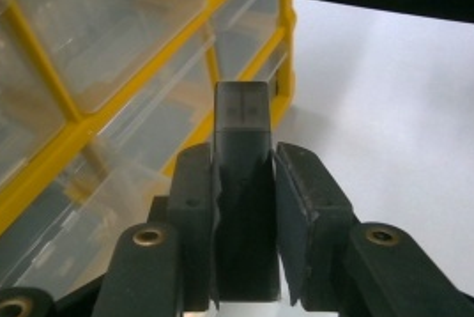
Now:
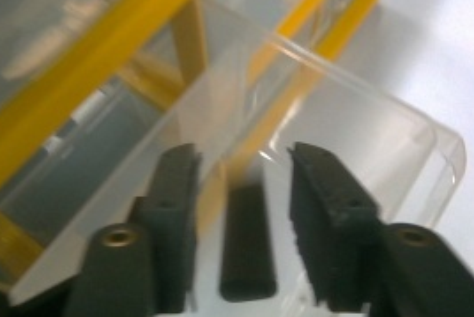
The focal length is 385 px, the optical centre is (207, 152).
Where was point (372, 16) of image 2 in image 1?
[286, 118]
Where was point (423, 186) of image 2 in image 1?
hidden
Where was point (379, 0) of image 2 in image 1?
[291, 104]
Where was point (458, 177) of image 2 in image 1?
hidden
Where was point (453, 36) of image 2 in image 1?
[354, 124]
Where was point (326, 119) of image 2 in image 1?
hidden
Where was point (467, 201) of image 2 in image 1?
hidden
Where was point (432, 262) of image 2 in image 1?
on the gripper
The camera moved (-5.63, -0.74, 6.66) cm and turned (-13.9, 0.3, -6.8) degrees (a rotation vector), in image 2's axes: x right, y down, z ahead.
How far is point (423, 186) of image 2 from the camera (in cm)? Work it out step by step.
Match in image 1: hidden, so can't triangulate
Depth by eye ≈ 30.2 cm
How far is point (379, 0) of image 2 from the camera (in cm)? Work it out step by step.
Match in image 1: (291, 104)
Lens distortion: small
Corrected for the turn = (291, 104) rotated by (13.9, -0.3, 6.8) degrees = (305, 16)
Parallax in x = 305 − 379 = -74 px
Pixels from centre = 305 − 207 = 98 px
Depth = (focal length × move right − pixels from centre × move ahead) / parallax = (385 × (-5.63) − 98 × 6.66) / (-74) = (-2167.55 − 652.68) / (-74) = -2820.23 / (-74) = 38.1 cm
